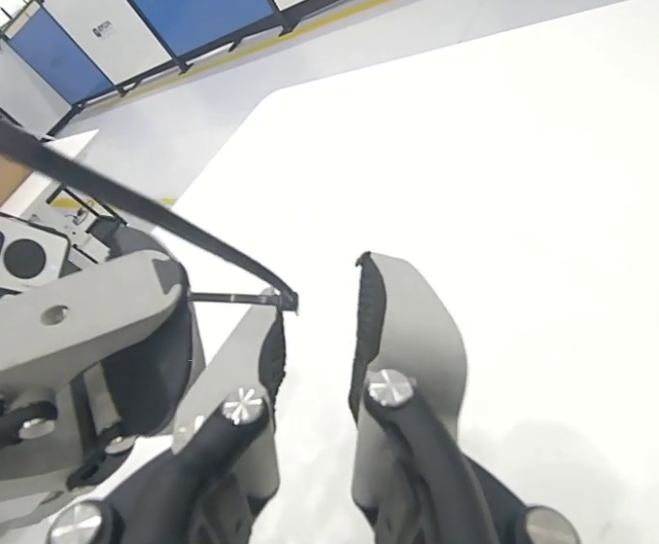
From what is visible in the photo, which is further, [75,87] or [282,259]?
[75,87]

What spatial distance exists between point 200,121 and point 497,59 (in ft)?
8.144

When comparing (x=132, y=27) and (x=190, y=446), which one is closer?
(x=190, y=446)

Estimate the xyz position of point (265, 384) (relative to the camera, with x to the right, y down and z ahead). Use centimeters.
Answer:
(-1.4, 2.7, 10.1)

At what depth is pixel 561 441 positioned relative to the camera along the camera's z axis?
20.0cm

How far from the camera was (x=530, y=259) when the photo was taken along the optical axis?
271 mm

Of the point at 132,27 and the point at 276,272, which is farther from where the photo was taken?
the point at 132,27

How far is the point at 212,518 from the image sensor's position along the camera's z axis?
0.235ft

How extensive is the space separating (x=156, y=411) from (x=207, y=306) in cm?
31.0

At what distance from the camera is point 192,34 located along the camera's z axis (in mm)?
3266

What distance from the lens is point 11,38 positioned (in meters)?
4.117

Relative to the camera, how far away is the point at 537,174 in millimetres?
311

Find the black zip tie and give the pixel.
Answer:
(133, 202)

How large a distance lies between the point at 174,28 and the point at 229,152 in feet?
10.756

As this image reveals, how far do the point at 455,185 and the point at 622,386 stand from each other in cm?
19.1

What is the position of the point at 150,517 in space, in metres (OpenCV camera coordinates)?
(-0.027, 0.038, 0.064)

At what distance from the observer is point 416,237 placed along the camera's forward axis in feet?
1.091

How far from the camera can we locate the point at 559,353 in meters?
0.226
